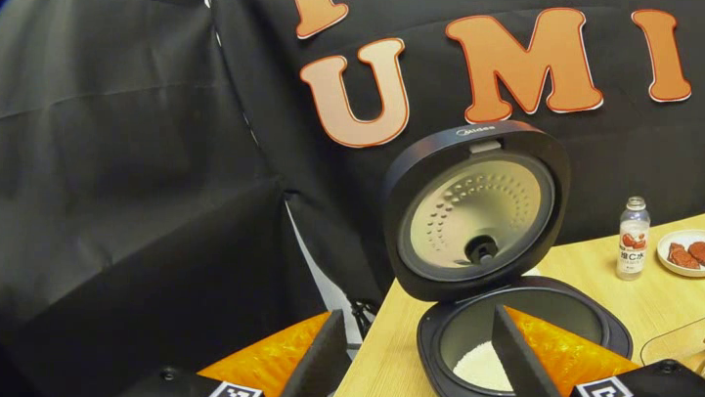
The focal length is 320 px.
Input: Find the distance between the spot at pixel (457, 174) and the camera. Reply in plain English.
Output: Maybe 296 mm.
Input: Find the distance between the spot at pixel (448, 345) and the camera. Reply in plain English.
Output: Maybe 360 mm.
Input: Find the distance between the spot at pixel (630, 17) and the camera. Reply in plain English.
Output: Maybe 412 mm.
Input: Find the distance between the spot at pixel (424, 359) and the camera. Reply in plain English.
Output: Maybe 316 mm.
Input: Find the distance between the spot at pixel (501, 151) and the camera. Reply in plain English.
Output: Maybe 276 mm.
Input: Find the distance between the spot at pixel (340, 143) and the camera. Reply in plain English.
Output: Maybe 919 mm.
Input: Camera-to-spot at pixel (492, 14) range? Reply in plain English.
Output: 587 mm.
